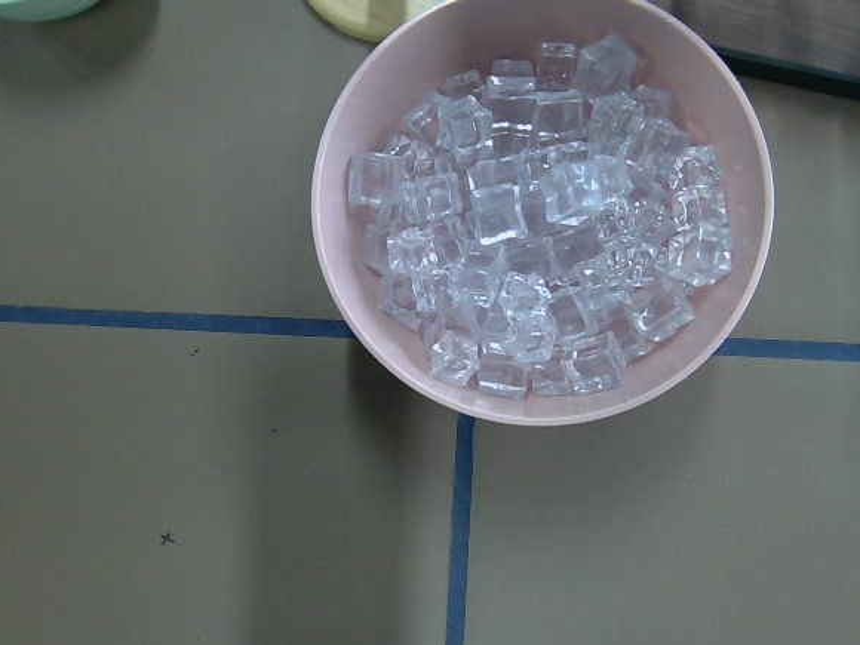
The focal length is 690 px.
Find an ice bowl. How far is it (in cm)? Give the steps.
Location: (461, 36)
Edges: (312, 212), (773, 212)
Size in pixels = 773 − 312 = 461 px
Actual size ≈ 20.4 cm
Distance = focal length × actual size ÷ size in pixels = 690 × 20.4 ÷ 461 = 30.5 cm
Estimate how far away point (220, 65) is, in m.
0.42
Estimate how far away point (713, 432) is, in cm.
38.5
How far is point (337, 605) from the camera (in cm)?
38.4
